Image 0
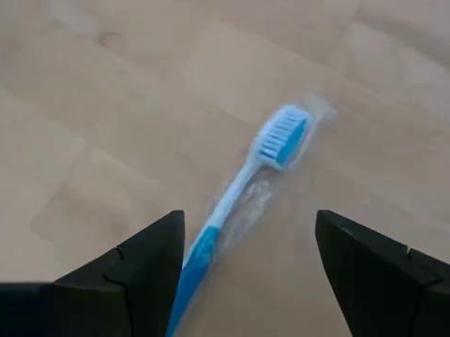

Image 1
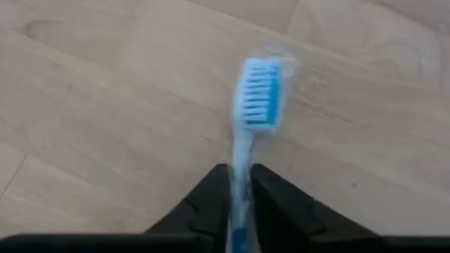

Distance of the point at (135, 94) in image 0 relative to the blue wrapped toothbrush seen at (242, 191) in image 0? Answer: Roughly 0.07 meters.
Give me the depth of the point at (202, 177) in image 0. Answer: Maybe 0.14 meters.
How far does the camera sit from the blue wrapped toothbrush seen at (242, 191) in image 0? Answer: That's 0.13 meters.
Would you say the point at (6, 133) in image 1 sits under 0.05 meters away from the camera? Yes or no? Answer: No.
